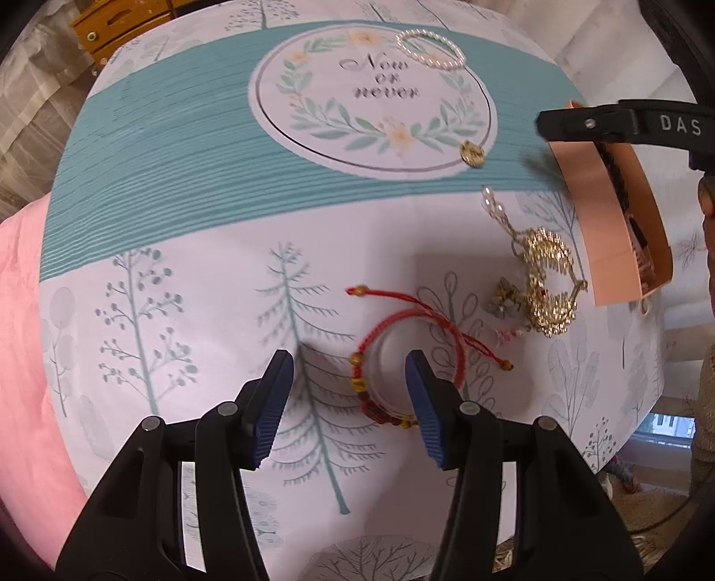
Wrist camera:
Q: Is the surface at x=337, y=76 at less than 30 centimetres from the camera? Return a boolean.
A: true
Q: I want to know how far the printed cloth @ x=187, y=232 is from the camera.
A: 14.1 centimetres
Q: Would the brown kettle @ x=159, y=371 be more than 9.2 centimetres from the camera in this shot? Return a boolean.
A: can't see any brown kettle
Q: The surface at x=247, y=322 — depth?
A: 13.6 centimetres
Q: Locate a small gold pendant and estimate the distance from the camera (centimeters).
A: x=472, y=153, 16.4 centimetres
